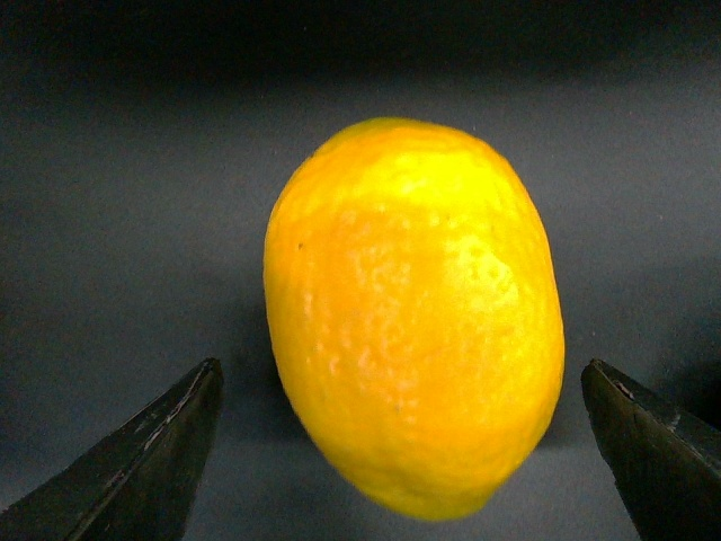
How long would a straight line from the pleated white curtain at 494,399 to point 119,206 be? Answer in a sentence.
I can't answer that: there isn't a pleated white curtain in the photo.
